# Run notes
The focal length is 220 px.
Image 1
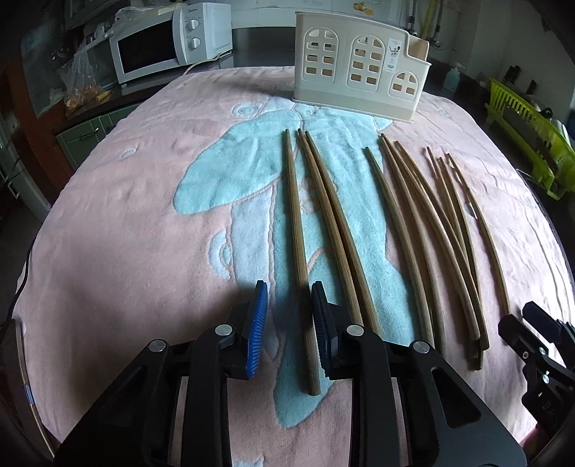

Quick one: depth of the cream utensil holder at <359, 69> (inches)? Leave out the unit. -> 8.9
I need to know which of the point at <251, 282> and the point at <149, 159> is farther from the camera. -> point at <149, 159>
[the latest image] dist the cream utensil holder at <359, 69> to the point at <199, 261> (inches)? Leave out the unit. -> 11.7
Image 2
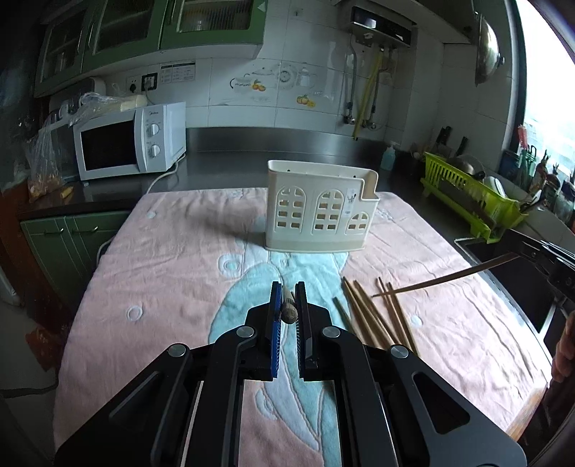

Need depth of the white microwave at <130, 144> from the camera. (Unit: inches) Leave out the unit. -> 22.9
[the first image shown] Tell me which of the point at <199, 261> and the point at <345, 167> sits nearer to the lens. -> point at <199, 261>
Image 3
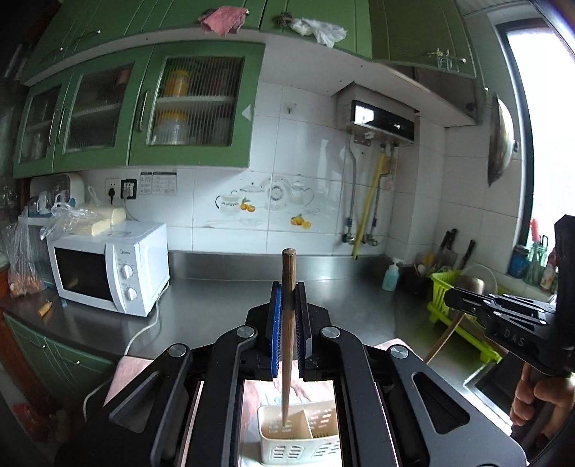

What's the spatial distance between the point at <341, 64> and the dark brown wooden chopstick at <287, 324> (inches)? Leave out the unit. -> 30.9
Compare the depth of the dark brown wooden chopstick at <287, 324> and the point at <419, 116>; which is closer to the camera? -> dark brown wooden chopstick at <287, 324>
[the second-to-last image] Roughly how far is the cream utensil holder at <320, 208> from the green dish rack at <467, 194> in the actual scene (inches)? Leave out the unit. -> 25.2
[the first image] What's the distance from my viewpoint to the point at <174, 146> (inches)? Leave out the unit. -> 8.4
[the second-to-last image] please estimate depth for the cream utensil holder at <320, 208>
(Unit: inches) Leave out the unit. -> 13.7
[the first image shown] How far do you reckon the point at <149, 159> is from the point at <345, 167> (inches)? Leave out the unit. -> 8.2
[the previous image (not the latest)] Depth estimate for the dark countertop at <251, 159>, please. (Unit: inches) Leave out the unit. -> 35.9
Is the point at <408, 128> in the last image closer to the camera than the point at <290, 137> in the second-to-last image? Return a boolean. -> true
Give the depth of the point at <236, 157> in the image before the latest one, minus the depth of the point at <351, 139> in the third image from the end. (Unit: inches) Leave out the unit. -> 27.2
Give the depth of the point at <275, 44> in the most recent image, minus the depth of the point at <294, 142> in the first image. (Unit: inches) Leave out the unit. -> 10.7
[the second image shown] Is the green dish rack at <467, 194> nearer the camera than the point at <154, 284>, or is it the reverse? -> point at <154, 284>
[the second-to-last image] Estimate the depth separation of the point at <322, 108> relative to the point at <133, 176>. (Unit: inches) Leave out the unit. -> 13.6
